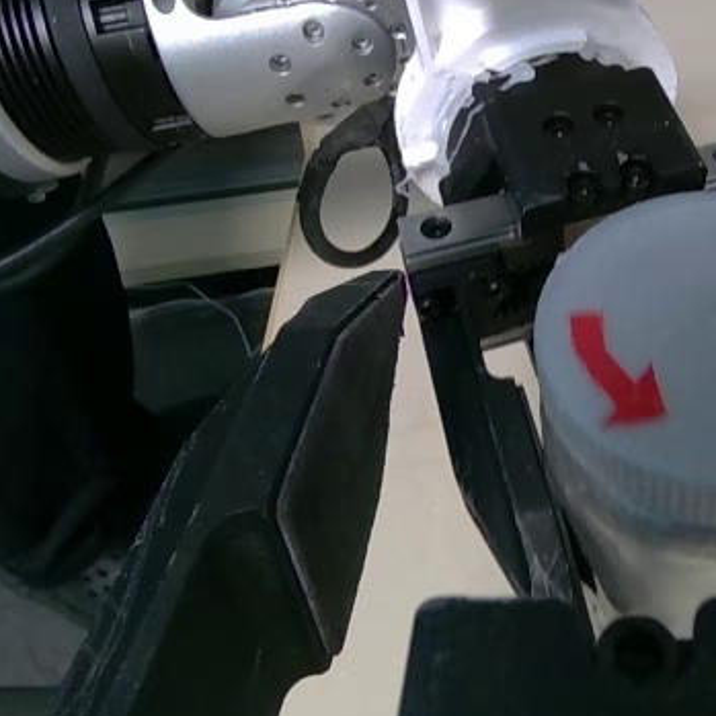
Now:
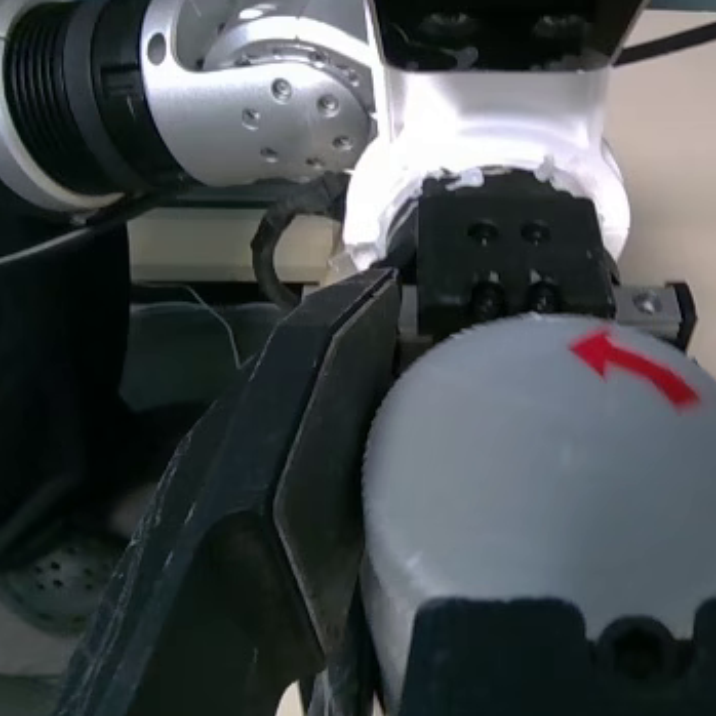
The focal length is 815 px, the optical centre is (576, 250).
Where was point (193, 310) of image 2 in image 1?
[197, 306]
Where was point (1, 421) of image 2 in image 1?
[21, 440]
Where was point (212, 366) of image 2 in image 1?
[224, 357]
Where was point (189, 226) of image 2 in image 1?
[177, 221]
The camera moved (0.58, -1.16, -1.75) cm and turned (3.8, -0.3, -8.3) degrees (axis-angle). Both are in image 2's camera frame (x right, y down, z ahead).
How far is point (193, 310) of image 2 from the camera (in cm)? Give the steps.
In image 1: (197, 306)
Lens distortion: small
Without the rotation = (197, 306) rotated by (-3.8, 0.3, 8.3) degrees = (192, 305)
Disparity in y = 305 − 310 = -5 px, too small to triangulate
Estimated depth ≈ 118.7 cm
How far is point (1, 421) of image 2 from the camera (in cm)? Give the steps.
In image 1: (21, 440)
Lens distortion: too large to triangulate
Estimated depth ≈ 75.7 cm
